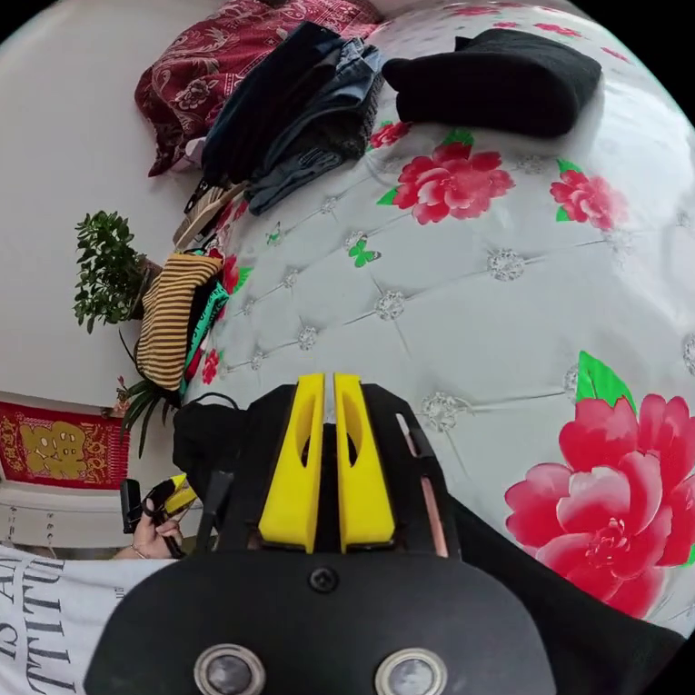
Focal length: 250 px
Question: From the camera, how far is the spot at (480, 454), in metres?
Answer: About 0.171 metres.

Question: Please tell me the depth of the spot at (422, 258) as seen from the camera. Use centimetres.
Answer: About 25.3 centimetres.

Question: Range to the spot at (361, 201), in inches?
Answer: About 13.2 inches.

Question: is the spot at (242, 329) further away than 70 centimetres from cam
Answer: Nope.

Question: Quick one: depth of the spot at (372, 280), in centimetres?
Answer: About 28.6 centimetres.

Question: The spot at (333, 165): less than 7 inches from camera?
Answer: Nope.

